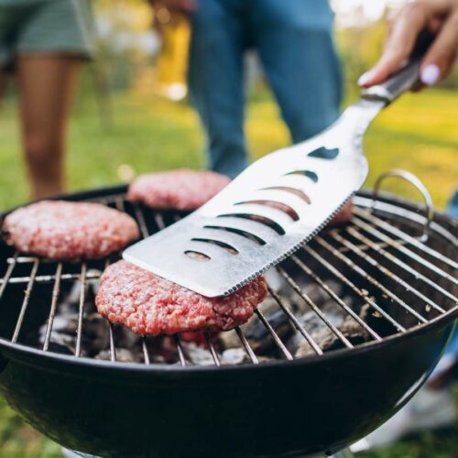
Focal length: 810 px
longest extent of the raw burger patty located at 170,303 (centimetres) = 9.6
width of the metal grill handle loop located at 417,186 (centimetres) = 5.1
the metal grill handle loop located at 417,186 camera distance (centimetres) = 60.6
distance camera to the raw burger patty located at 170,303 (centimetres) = 49.6
